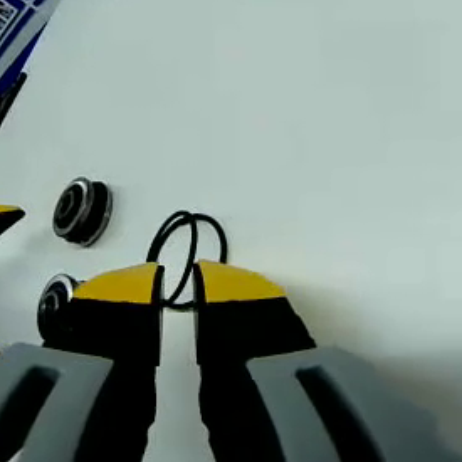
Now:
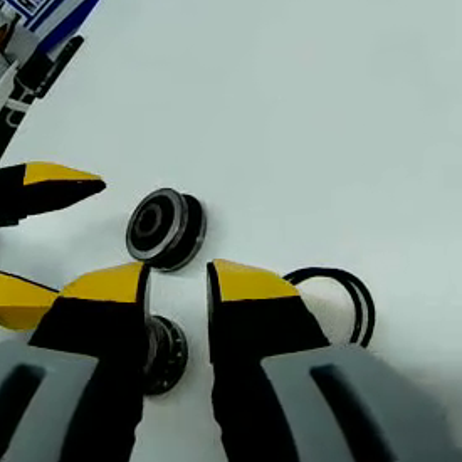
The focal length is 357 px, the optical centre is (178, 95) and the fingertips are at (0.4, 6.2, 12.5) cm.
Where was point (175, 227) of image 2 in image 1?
[83, 205]
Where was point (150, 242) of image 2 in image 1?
[66, 221]
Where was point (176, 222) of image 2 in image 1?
[84, 201]
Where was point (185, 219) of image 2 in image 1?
[91, 198]
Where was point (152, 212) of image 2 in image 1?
[68, 197]
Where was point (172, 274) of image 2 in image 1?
[88, 247]
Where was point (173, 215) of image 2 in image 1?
[82, 197]
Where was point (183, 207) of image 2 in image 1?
[90, 190]
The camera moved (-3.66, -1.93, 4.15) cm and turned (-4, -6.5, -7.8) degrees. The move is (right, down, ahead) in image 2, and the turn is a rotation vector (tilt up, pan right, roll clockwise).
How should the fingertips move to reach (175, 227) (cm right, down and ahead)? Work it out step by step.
Match in image 1: (83, 205)
Lens distortion: small
Corrected for the turn = (83, 205) rotated by (4, 6.5, 7.8) degrees = (115, 165)
Disparity in y = 165 - 227 = -62 px
Pixels from centre = 165 - 95 = 70 px
Depth = (focal length * move down - pixels from centre * move ahead) / disparity = (357 * (-1.93) - 70 * 4.15) / (-62) = (-689.01 - 290.5) / (-62) = -979.51 / (-62) = 15.8 cm
Right of the camera ≈ -0.1 cm
Down from the camera ≈ 6.2 cm
From the fingertips = (right, down, depth) - fingertips = (-0.1, 6.2, 15.8) - (0.4, 6.2, 12.5) = (-0.5, 0.0, 3.3) cm
If I closed now, would that point be between the fingertips? no
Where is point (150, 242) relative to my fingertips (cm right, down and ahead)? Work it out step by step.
Match in image 1: (66, 221)
Lens distortion: large, but it mostly cancels out here
Corrected for the turn = (66, 221) rotated by (4, 6.5, 7.8) degrees = (97, 178)
Disparity in y = 178 - 242 = -64 px
Pixels from centre = 178 - 95 = 83 px
Depth = (focal length * move down - pixels from centre * move ahead) / disparity = (357 * (-1.93) - 83 * 4.15) / (-64) = (-689.01 - 344.45) / (-64) = -1033.46 / (-64) = 16.1 cm
Right of the camera ≈ -1.3 cm
Down from the camera ≈ 7.1 cm
From the fingertips = (right, down, depth) - fingertips = (-1.3, 7.1, 16.1) - (0.4, 6.2, 12.5) = (-1.7, 0.9, 3.6) cm
If I closed now, would that point be between the fingertips? no
